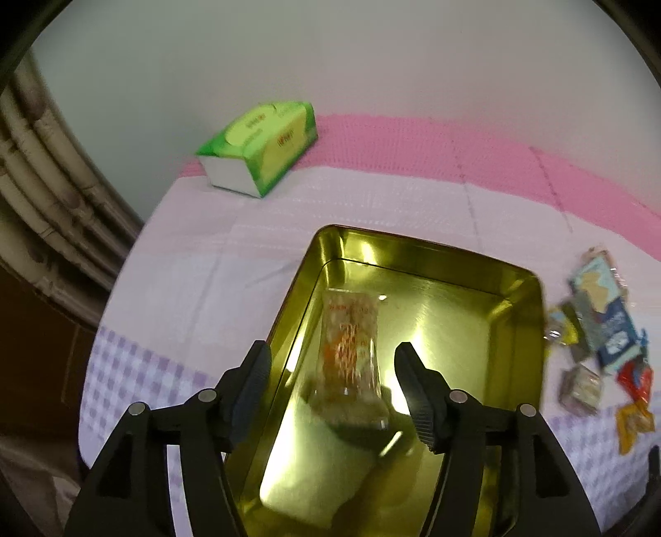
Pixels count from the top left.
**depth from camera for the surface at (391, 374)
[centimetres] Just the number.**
16.9

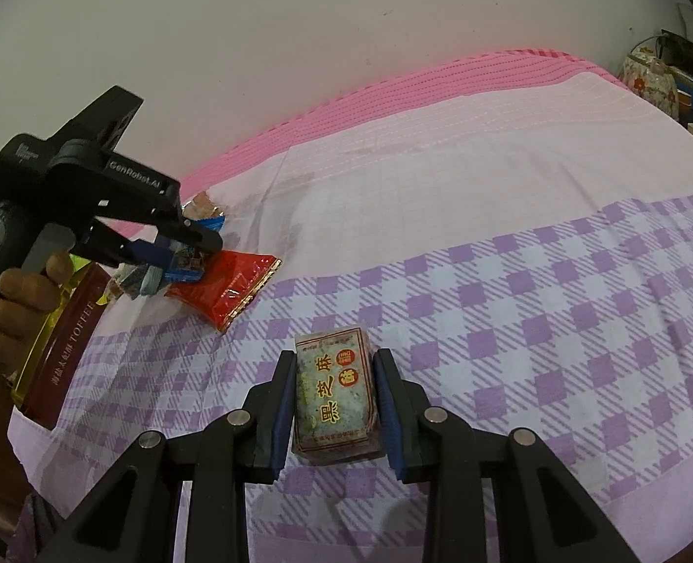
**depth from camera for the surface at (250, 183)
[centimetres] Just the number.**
33.5

